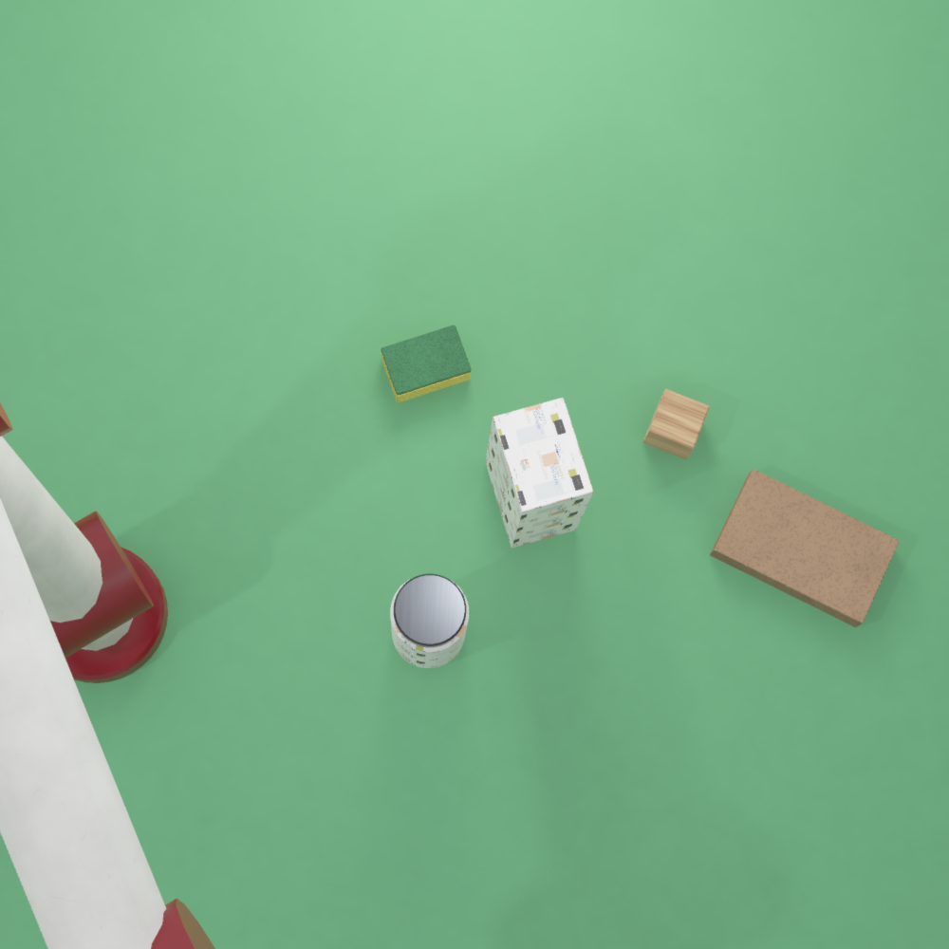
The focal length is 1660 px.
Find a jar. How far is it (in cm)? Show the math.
Location: (429, 620)
Endpoints: (391, 621), (467, 621)
Span in pixels = 467 − 391 = 76 px
True span ≈ 7.3 cm
Depth = focal length × true span ÷ span in pixels = 1660 × 7.3 ÷ 76 = 159.4 cm
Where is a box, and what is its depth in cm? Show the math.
Location: (805, 548)
Endpoints: (729, 511), (878, 584)
Span in pixels = √((878 − 729)² + (584 − 511)²) = 166 px
True span ≈ 17.4 cm
Depth = focal length × true span ÷ span in pixels = 1660 × 17.4 ÷ 166 = 174.0 cm
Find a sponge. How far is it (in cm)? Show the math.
Location: (425, 363)
Endpoints: (388, 375), (464, 351)
Span in pixels = √((464 − 388)² + (375 − 351)²) = 80 px
True span ≈ 8.7 cm
Depth = focal length × true span ÷ span in pixels = 1660 × 8.7 ÷ 80 = 180.5 cm
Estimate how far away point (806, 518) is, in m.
1.766
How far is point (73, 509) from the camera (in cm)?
177.0
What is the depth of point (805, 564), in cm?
175.4
